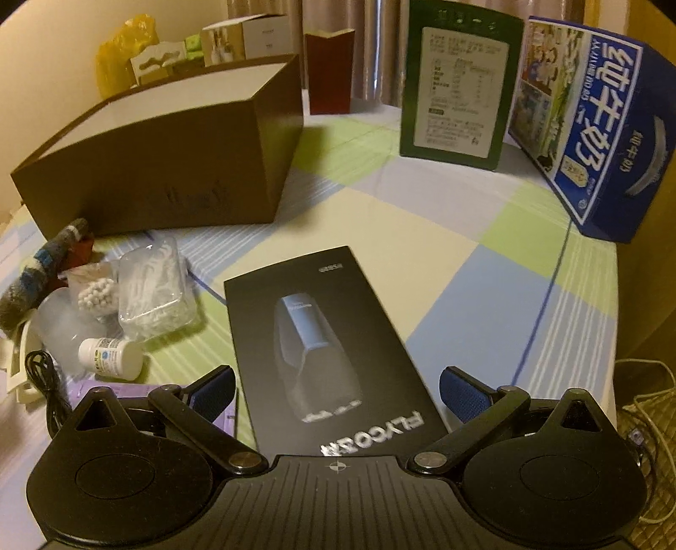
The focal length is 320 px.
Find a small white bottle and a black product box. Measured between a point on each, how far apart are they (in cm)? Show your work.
Small white bottle: pixel (112, 358), depth ≈ 16.5 cm
Black product box: pixel (325, 356), depth ≈ 14.5 cm
Difference in the image plane ≈ 14.2 cm
Depth difference = 16.5 - 14.5 = 2.0 cm
Distance = sqrt(difference in the image plane^2 + depth difference^2) = sqrt(14.2^2 + 2.0^2) = 14.3 cm
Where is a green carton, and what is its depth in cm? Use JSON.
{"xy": [460, 85], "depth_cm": 27.4}
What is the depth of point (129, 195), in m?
0.249
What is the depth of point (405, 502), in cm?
4.6
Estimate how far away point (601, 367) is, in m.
0.173
